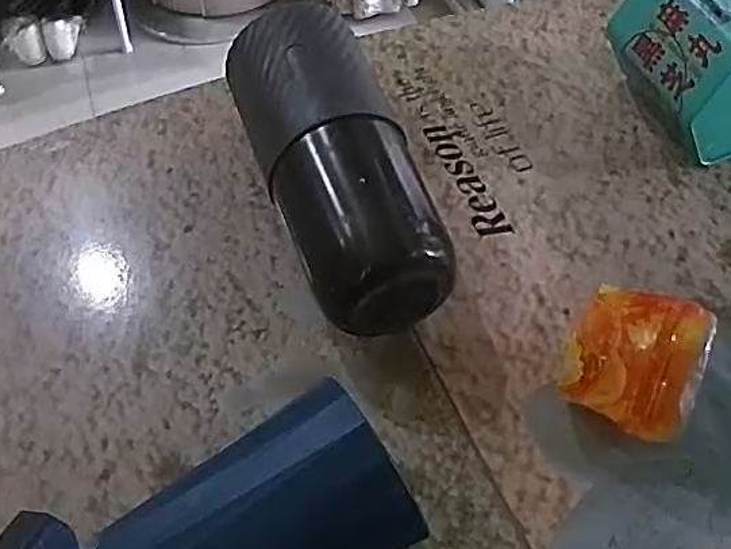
Viewing this photo on a small screen that starts at the top and scrolls down, which of the dark blue cup at column 261, row 530 or the orange cup at column 633, row 360 comes into view last?
Answer: The dark blue cup.
The arm nudges the orange cup at column 633, row 360 directly toward the black flask. In which image direction does the orange cup at column 633, row 360 move, right or left?
Answer: Left.
From the viewpoint of someone facing the lens, which side is the orange cup at column 633, row 360 on when compared to the black flask, right or left?
Answer: Left.
